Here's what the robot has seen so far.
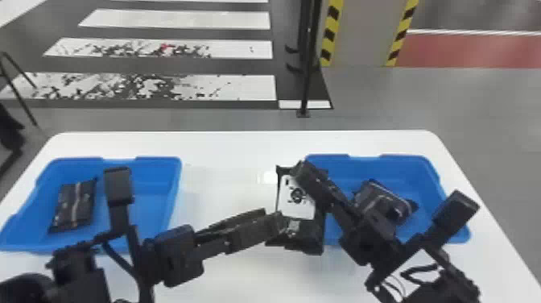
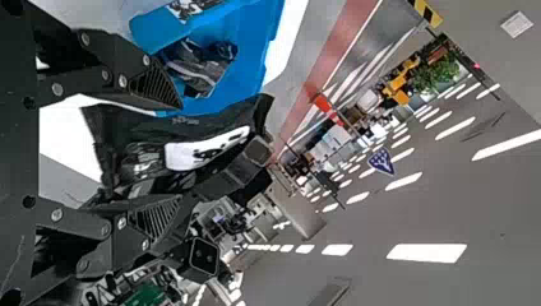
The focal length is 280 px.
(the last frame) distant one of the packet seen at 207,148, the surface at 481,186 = surface at 481,186
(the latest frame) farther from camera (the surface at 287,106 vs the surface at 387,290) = surface at 287,106
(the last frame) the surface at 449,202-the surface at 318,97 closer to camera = surface at 449,202
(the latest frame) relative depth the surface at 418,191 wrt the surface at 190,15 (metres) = 4.4
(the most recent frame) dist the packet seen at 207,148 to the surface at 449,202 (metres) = 4.5
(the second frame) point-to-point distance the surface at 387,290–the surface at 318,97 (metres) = 3.2
